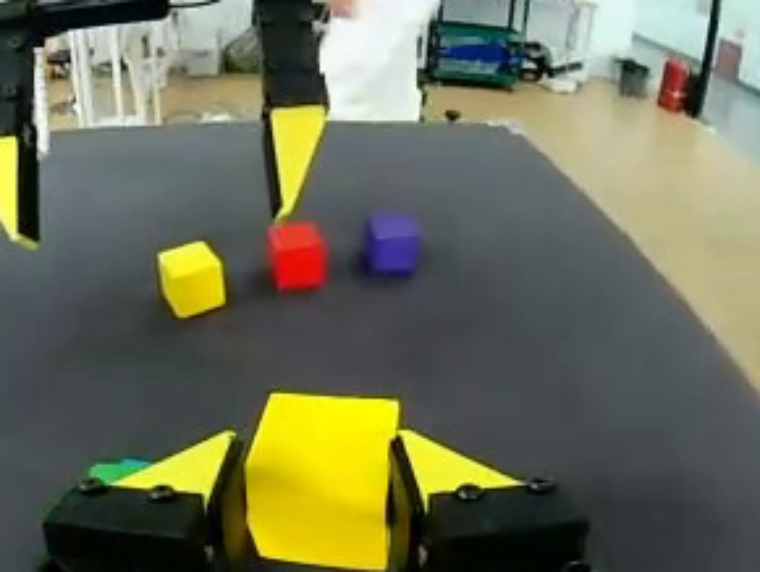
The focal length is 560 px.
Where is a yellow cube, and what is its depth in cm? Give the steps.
Pixel: (190, 271)
Endpoints: (183, 245), (200, 314)
Apparent size = √((200 − 183)² + (314 − 245)²) = 71 px
Actual size ≈ 4.2 cm
Distance = focal length × actual size ÷ apparent size = 560 × 4.2 ÷ 71 = 33.1 cm
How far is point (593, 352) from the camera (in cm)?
30.0
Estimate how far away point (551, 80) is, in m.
4.073
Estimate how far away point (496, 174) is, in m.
0.521
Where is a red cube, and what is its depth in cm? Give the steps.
Pixel: (294, 242)
Endpoints: (297, 224), (297, 289)
Apparent size = 289 − 224 = 65 px
Actual size ≈ 4.2 cm
Distance = focal length × actual size ÷ apparent size = 560 × 4.2 ÷ 65 = 36.2 cm
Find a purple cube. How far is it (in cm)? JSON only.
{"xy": [391, 237], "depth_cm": 35.9}
